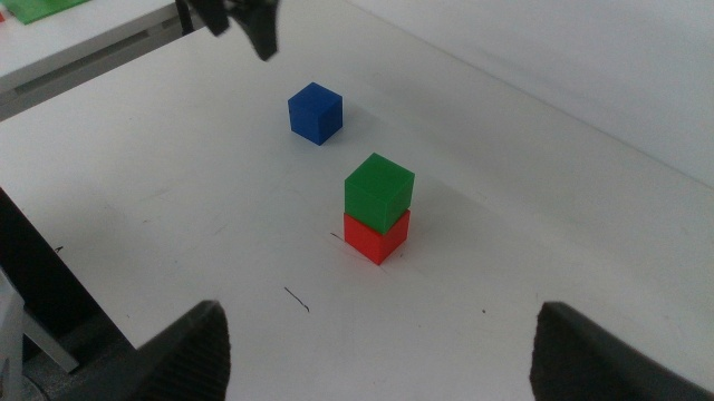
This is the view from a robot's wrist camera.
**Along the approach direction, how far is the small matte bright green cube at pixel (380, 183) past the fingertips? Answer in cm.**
36.2

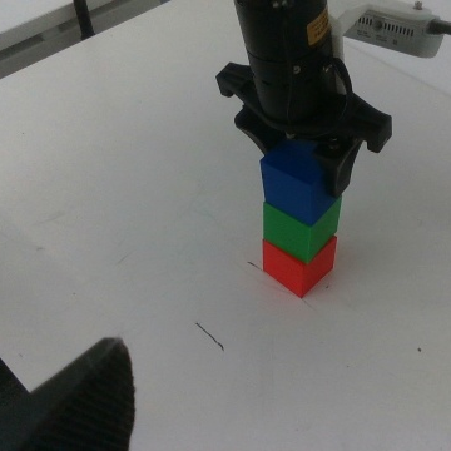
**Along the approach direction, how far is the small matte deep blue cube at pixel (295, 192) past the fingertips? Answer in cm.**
32.3

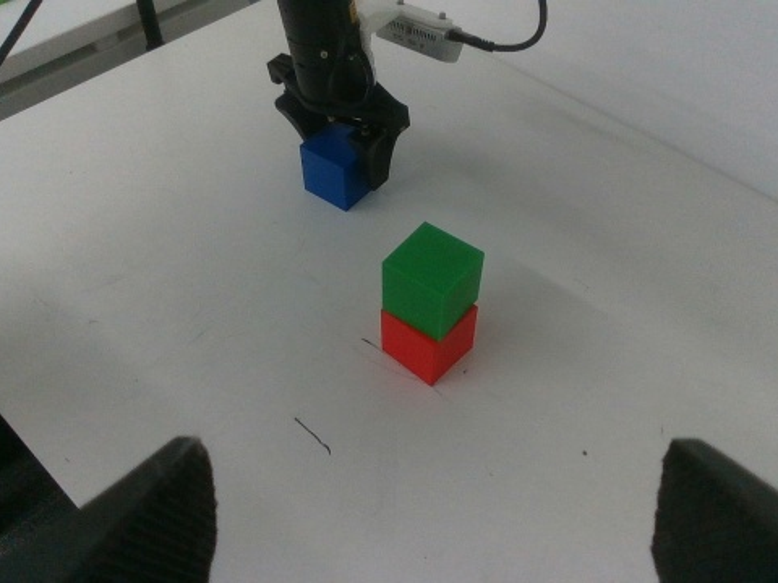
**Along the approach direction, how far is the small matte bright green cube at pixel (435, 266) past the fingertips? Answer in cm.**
36.0

